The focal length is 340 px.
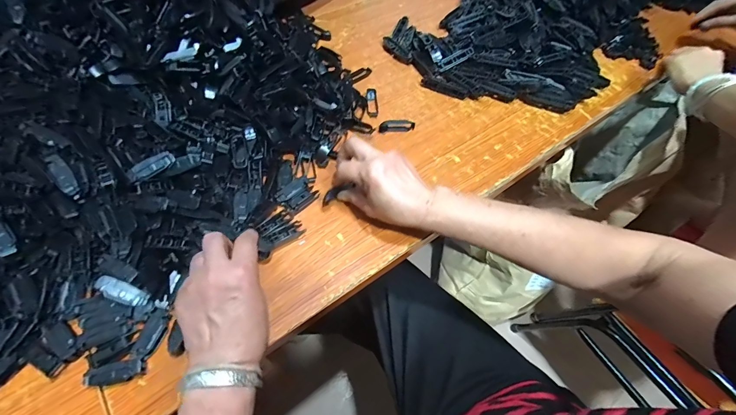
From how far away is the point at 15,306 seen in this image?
320 millimetres

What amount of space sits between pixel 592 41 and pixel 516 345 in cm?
75.1

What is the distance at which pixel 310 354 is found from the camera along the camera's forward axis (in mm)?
845

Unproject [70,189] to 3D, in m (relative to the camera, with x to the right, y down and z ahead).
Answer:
(-0.308, -0.019, 0.348)

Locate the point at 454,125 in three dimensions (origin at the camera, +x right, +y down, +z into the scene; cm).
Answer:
(13.8, -13.1, 53.9)

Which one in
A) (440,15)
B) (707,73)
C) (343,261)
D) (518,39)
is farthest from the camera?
(440,15)

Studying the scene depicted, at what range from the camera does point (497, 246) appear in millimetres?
360

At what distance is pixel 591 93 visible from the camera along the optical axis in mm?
553

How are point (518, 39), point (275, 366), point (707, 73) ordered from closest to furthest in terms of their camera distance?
point (707, 73)
point (518, 39)
point (275, 366)

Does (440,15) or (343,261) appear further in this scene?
(440,15)

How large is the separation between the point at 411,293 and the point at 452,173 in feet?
0.656

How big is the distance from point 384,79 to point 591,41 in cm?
41.8

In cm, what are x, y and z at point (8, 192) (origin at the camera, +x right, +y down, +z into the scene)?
(-35.4, -1.4, 33.0)

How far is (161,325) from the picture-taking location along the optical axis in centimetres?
34.5

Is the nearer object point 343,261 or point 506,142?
point 343,261

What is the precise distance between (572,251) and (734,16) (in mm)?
650

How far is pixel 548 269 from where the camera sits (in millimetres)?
343

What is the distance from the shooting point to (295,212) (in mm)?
430

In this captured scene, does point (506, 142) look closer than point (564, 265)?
No

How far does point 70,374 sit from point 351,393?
642mm

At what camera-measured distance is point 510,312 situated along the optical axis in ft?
2.820

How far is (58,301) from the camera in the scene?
340 millimetres

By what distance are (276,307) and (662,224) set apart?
0.835 m
